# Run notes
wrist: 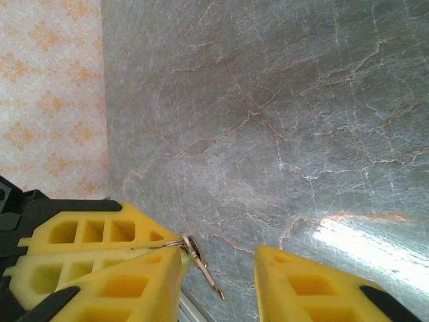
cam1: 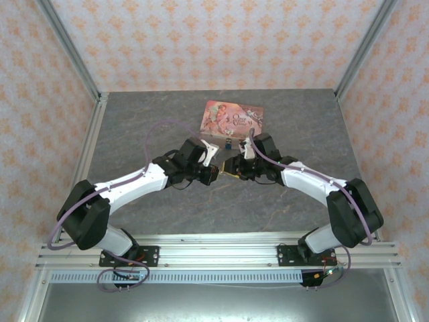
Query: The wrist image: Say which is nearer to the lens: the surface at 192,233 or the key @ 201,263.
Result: The key @ 201,263.
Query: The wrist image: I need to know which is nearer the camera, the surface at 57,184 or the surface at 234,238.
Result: The surface at 234,238.
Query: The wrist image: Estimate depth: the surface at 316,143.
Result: Approximately 179 millimetres.
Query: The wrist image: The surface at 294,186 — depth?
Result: Approximately 197 millimetres.
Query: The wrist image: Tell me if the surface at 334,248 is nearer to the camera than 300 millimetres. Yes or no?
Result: Yes.
